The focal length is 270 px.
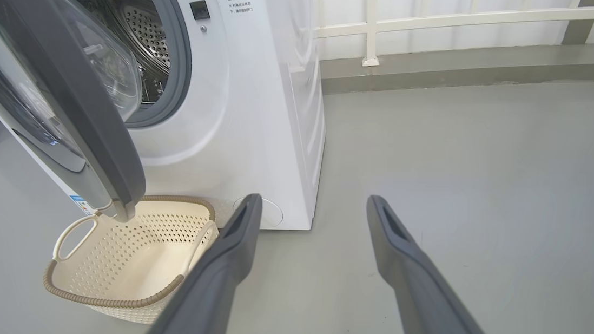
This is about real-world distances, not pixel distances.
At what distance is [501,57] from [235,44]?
1174mm

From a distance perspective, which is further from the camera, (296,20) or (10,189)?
(10,189)

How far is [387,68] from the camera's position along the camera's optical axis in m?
1.070

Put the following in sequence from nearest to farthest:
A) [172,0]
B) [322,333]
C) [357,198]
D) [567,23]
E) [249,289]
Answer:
[172,0] → [322,333] → [249,289] → [357,198] → [567,23]

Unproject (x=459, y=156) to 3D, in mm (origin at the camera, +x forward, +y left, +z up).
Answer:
(712, -444, 28)

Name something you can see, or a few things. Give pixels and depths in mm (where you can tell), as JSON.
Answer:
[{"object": "white railing", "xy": [447, 19], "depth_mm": 952}, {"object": "machine", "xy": [263, 116], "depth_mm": 400}, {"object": "door", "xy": [79, 110]}, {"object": "cream basket", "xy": [122, 257], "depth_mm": 588}]

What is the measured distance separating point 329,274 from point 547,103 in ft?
3.171

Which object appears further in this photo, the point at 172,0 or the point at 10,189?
the point at 10,189

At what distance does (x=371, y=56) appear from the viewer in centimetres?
103.5

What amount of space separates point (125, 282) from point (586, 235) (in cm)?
91.8

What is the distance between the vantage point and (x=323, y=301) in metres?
0.463

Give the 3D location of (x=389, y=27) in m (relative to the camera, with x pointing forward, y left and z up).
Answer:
(0.966, -0.348, 0.523)

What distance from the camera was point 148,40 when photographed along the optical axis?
651 millimetres

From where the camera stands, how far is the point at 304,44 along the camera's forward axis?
0.499 meters

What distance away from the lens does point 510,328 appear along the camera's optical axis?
38.1 centimetres

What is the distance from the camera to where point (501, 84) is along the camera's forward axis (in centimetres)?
101.6

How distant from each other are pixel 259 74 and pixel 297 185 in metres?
0.209

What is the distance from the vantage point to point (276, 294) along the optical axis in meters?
0.489
